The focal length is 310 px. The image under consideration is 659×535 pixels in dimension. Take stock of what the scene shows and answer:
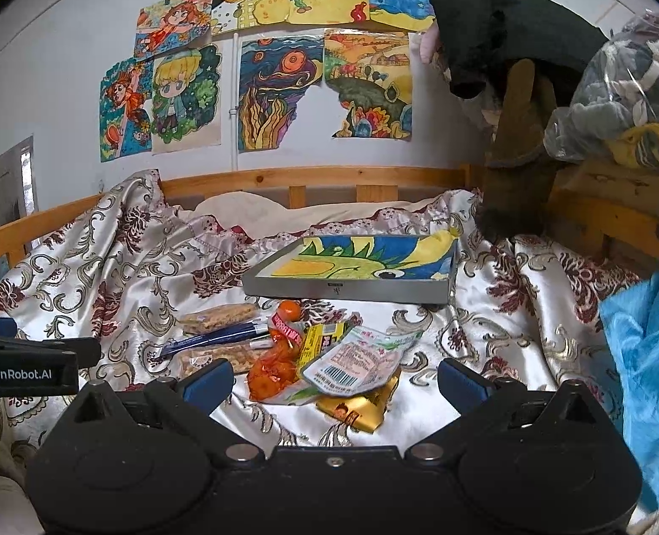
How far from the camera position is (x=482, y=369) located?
0.931 ft

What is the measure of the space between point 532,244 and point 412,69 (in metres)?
0.688

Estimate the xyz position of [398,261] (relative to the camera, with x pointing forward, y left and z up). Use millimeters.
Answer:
(614, -136, 12)

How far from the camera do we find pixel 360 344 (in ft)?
1.188

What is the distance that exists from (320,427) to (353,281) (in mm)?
242

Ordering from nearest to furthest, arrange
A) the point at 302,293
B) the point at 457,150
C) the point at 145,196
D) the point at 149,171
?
the point at 302,293 < the point at 145,196 < the point at 149,171 < the point at 457,150

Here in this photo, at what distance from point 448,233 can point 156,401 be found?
24.76 inches

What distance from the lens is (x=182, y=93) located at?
841mm

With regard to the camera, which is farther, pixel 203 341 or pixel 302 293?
pixel 302 293

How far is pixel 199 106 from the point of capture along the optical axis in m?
0.857

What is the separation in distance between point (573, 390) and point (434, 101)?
98.4 cm

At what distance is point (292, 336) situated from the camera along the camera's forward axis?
363 mm

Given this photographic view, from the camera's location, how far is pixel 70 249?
1.566 ft

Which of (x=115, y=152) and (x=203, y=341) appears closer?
(x=203, y=341)

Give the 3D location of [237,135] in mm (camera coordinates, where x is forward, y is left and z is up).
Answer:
(893, 285, 413)

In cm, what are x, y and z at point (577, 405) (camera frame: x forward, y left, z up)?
(6.4, -7.2, -3.9)

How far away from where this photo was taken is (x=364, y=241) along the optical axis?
703 millimetres

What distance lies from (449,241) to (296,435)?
0.489 m

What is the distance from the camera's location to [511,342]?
0.315 meters

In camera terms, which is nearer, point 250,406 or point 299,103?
point 250,406

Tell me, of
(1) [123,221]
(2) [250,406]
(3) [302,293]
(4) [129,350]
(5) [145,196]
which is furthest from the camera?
(5) [145,196]

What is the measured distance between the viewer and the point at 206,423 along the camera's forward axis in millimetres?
64

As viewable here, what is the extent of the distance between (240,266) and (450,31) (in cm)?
68.5
